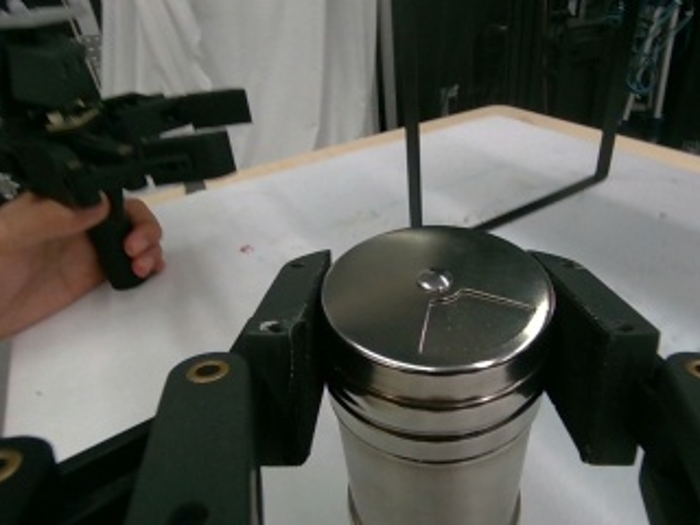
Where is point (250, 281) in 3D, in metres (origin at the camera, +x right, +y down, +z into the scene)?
(-0.064, 0.012, 0.317)

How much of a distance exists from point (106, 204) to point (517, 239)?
0.25 meters

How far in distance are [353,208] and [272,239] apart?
0.07 m

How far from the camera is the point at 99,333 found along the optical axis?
0.29m

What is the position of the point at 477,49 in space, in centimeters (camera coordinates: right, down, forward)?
(54.2, -90.1, 196.3)

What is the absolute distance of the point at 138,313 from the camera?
299mm

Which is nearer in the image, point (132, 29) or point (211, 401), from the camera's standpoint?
point (211, 401)

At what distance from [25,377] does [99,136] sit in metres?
0.13

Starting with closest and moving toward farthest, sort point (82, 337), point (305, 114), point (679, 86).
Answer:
point (82, 337) → point (305, 114) → point (679, 86)

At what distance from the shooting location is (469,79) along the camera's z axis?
2030 mm

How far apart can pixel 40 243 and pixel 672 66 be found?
2.51 m

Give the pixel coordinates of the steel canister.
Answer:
[432, 362]

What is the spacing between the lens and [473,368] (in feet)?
0.22

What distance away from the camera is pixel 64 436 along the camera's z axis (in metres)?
0.22

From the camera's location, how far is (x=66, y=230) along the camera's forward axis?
0.840 feet

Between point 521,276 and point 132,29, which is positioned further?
point 132,29

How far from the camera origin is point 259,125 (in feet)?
5.51

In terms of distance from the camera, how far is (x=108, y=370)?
0.846ft
